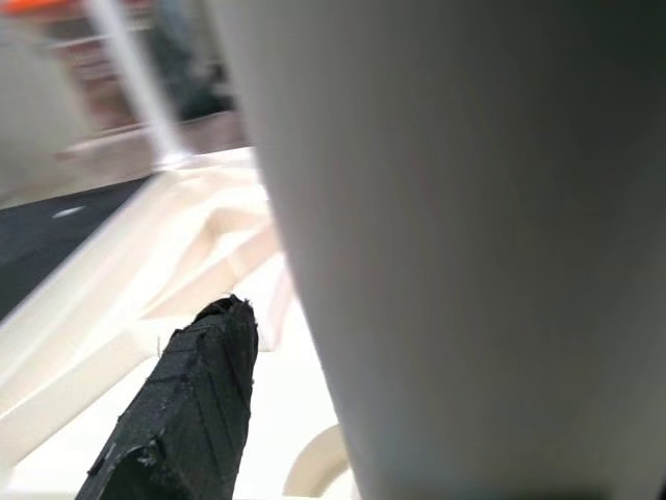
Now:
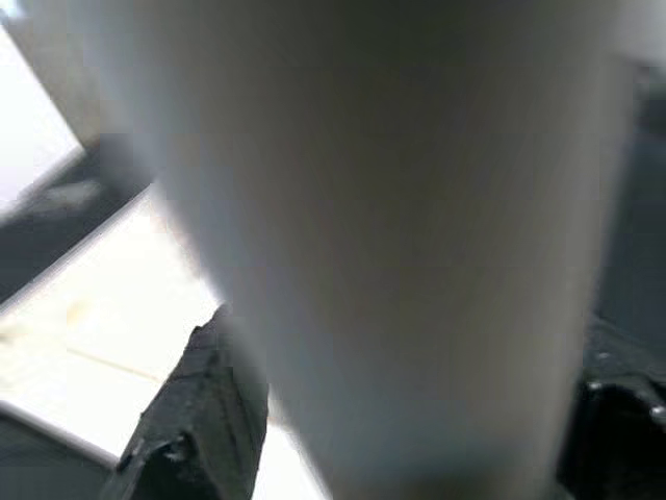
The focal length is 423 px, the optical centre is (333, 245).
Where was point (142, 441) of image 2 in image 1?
on the gripper
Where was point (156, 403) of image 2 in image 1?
on the gripper
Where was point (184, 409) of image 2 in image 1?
on the gripper
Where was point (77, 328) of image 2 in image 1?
out of view
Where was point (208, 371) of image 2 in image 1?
on the gripper
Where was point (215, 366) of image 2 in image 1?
on the gripper
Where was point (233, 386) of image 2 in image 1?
on the gripper
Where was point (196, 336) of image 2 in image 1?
on the gripper
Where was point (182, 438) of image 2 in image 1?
on the gripper
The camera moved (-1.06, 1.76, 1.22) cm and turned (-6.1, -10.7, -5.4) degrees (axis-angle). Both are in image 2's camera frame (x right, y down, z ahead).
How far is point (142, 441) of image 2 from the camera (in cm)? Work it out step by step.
Same point in image 1: it moves with the camera, so can't triangulate
Estimated depth: about 6.0 cm
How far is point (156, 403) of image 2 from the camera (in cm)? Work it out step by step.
Same point in image 1: it moves with the camera, so can't triangulate
Estimated depth: about 6.6 cm
